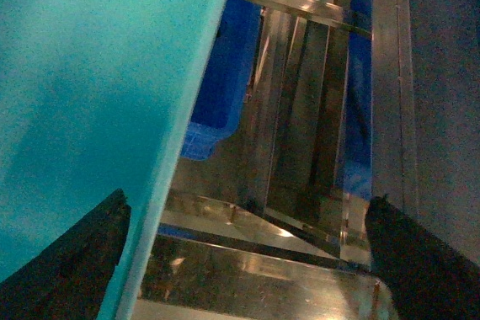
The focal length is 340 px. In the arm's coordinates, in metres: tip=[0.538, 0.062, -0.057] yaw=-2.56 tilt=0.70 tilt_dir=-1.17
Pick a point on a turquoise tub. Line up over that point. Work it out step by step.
Turquoise tub: pixel (80, 20)
Going straight down, the gripper lands at: (213, 192)
Gap right in the picture ≈ -0.074 m
Gap up in the picture ≈ 0.091 m
Picture right, in the arm's axes = (cos(yaw), sin(yaw)) = (cos(-2.56), sin(-2.56)) = (-0.836, -0.549)
Picture up, in the arm's axes = (-sin(yaw), cos(yaw)) = (0.549, -0.836)
Move = gap right · picture right + gap up · picture up = -0.074 · (-0.836, -0.549) + 0.091 · (0.549, -0.836) = (0.112, -0.035) m
Target = tip + move = (0.538, 0.062) + (0.112, -0.035) = (0.650, 0.027) m
Length of the move = √(0.112² + (-0.035)²) = 0.117 m
Lined up to begin with (within 0.02 m)? 0.117 ≥ 0.02, so no
